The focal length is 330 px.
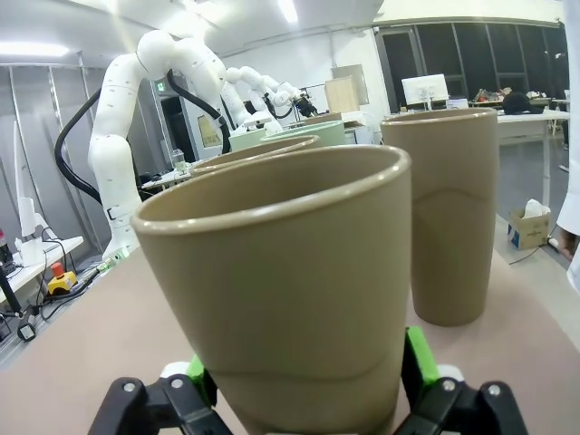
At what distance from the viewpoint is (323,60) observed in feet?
17.228

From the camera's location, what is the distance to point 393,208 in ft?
0.209

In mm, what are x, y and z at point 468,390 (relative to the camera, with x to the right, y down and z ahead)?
(56, 50, 82)

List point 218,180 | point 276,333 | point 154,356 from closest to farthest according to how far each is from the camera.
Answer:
point 276,333 < point 218,180 < point 154,356

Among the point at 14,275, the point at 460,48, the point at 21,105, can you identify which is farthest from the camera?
the point at 460,48

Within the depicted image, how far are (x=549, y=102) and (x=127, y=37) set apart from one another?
6.792m

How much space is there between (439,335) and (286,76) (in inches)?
234.10

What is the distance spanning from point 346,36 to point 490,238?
6017 millimetres

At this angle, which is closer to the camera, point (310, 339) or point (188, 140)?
point (310, 339)

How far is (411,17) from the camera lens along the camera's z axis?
184.60 inches

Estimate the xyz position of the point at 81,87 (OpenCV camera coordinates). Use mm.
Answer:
(-2805, -1912, 3444)

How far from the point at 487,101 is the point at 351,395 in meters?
6.316

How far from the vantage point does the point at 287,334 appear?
0.216ft

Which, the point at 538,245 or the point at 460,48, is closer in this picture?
the point at 538,245

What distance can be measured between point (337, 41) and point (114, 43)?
3.733m

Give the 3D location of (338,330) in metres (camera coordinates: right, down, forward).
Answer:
(0.010, 0.022, 0.067)

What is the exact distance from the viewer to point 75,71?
3310 millimetres

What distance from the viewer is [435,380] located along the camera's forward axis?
86 millimetres

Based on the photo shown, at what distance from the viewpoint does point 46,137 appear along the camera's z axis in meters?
2.993

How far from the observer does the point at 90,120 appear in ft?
12.007

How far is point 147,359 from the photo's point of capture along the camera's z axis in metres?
0.283

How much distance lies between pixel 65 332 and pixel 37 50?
4143 millimetres

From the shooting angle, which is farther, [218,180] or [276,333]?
[218,180]
